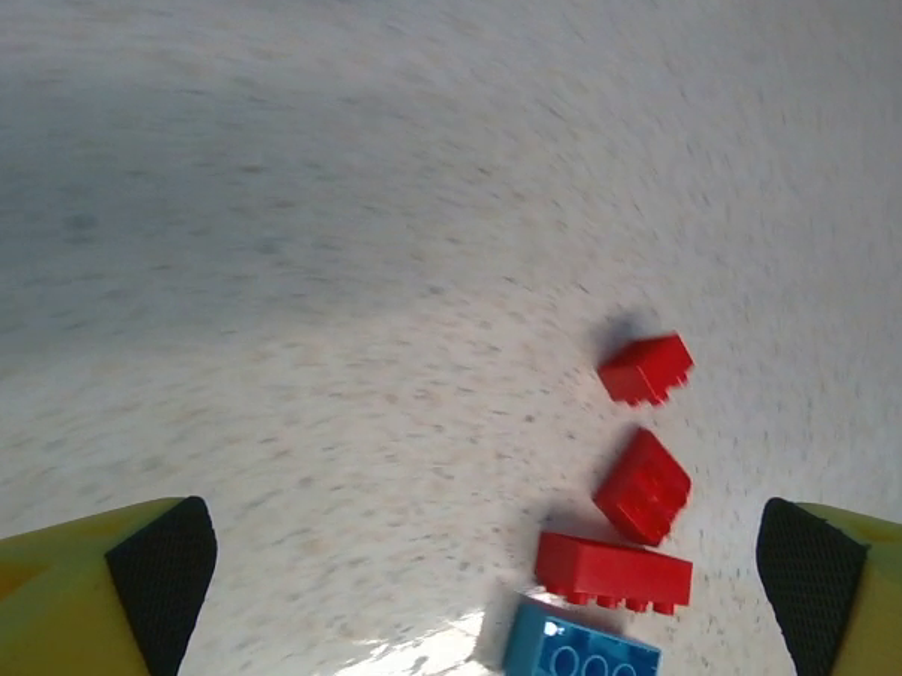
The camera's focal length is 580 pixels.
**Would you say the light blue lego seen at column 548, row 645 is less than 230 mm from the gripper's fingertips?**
Yes

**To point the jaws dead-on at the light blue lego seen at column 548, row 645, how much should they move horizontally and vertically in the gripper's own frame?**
27 mm to the right / 156 mm down

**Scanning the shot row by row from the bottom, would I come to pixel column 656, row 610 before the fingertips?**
Yes

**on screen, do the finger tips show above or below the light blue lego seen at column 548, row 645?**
Above

